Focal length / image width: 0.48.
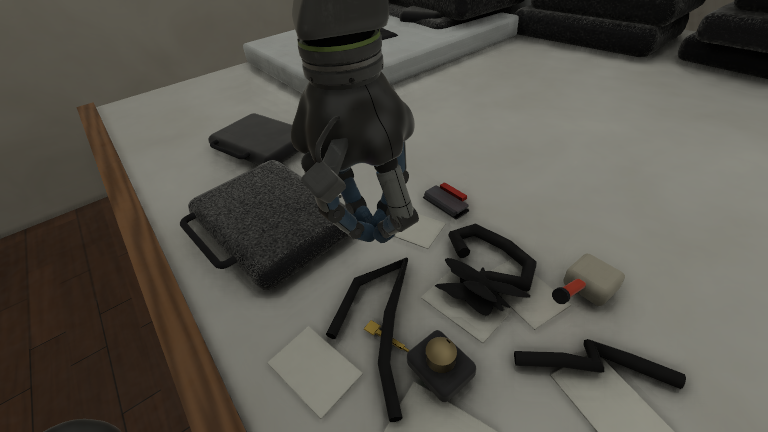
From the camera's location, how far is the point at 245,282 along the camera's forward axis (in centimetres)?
61.4

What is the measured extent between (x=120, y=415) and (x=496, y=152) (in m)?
1.40

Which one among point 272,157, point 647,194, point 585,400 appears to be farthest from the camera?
point 272,157

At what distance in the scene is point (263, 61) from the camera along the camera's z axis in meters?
1.30

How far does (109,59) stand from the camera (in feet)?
6.16

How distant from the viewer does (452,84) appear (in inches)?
45.02

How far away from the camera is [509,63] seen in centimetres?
123.4

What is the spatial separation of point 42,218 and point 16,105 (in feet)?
1.99

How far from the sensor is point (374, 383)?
47.1 cm

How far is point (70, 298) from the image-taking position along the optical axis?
1603 mm

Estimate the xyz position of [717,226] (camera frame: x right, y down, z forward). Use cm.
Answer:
(55.0, 1.7, 62.2)

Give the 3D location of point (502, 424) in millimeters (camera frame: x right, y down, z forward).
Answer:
(133, 234, 424)

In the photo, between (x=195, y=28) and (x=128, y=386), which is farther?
(x=195, y=28)

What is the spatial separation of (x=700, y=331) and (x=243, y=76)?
1.41 m

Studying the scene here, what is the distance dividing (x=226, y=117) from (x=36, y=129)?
144.0 cm

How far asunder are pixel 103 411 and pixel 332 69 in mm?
1499

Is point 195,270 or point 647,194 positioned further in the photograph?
point 647,194

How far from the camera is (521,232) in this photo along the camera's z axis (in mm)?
649

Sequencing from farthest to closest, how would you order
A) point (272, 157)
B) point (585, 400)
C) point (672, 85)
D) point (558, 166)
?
point (672, 85) > point (272, 157) > point (558, 166) > point (585, 400)

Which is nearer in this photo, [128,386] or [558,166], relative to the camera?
[558,166]

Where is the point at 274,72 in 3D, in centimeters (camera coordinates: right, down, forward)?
(-36.7, -48.1, 126.3)

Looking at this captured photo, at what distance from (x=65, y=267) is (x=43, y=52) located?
98.8cm

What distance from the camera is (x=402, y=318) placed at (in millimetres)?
539
